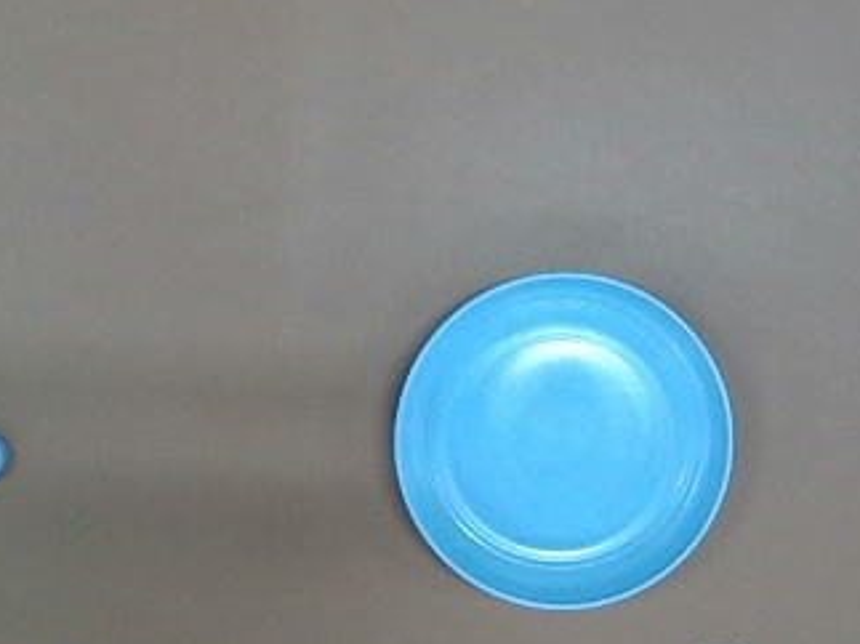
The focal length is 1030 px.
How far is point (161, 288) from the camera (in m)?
0.617
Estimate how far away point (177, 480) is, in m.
0.621
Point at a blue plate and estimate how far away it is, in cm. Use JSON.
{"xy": [563, 429], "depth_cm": 61.8}
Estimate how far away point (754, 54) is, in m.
0.615
